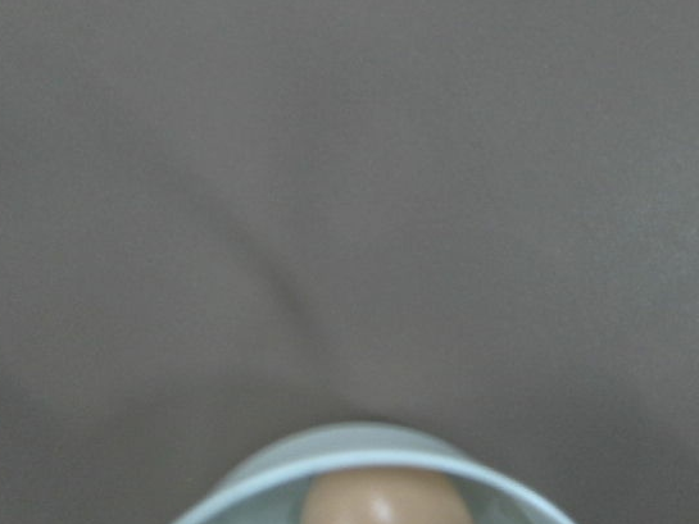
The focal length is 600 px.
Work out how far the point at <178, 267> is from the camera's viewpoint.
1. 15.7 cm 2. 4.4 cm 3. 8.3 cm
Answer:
1
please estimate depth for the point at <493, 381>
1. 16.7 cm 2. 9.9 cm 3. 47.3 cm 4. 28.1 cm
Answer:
1
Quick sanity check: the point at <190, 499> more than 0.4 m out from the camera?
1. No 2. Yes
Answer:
1
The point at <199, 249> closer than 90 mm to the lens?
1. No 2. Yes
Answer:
1
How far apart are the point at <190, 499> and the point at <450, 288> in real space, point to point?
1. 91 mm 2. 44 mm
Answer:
1
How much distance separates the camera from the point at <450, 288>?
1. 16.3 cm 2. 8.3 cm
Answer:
1
